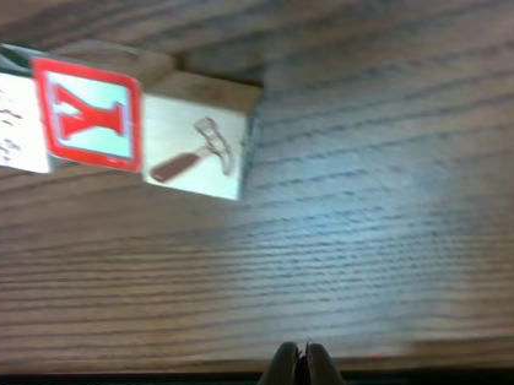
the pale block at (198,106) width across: 1.2 inches
